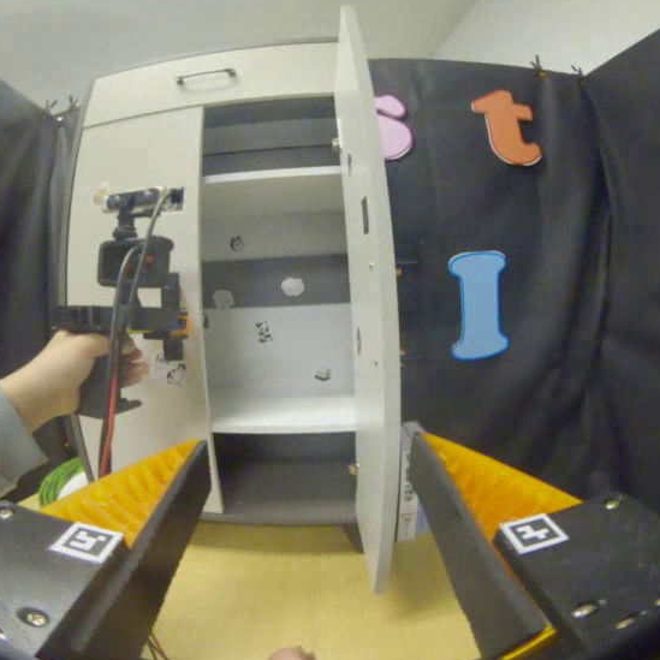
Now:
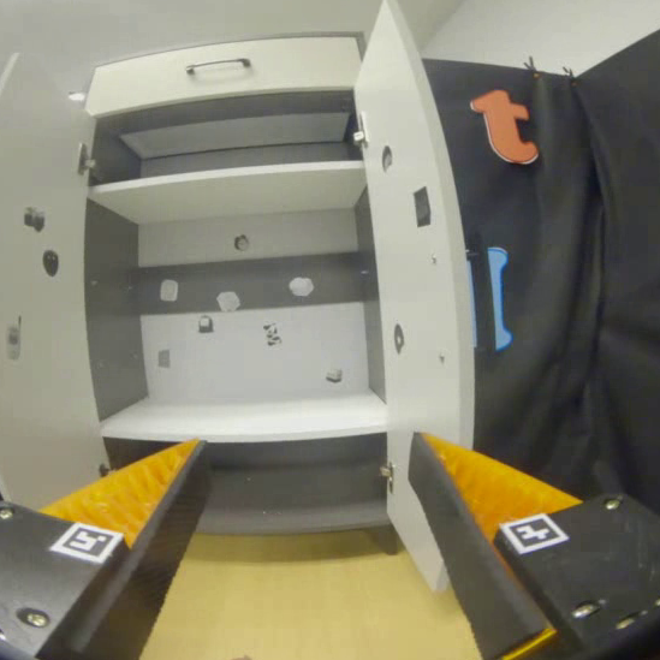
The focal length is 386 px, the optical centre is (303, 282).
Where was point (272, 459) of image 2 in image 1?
[262, 453]
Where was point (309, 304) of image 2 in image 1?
[300, 304]
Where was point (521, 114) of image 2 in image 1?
[524, 115]
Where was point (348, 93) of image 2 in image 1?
[330, 99]
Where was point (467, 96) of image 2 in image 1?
[469, 97]
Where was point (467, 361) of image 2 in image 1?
[393, 367]
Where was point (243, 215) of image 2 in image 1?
[238, 217]
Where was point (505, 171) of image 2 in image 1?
[505, 173]
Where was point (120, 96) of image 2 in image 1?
[115, 107]
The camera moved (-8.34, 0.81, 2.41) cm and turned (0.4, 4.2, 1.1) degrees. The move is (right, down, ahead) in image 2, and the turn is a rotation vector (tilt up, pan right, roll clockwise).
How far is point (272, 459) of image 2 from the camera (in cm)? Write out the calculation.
Same point in image 1: (262, 453)
Lens distortion: too large to triangulate
Depth by eye ~ 86.0 cm
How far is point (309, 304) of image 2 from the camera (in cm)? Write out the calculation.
Same point in image 1: (300, 304)
Lens distortion: small
With the camera's turn undone = (300, 304) rotated by (-0.4, -4.2, -1.1) degrees = (272, 307)
Parallax in x = 272 - 309 = -37 px
Pixels from centre = 272 - 303 = -31 px
Depth = (focal length * move right - pixels from centre * move ahead) / parallax = (386 * (-8.34) - (-31) * 2.41) / (-37) = (-3219.24 - (-74.71)) / (-37) = -3144.53 / (-37) = 85.0 cm
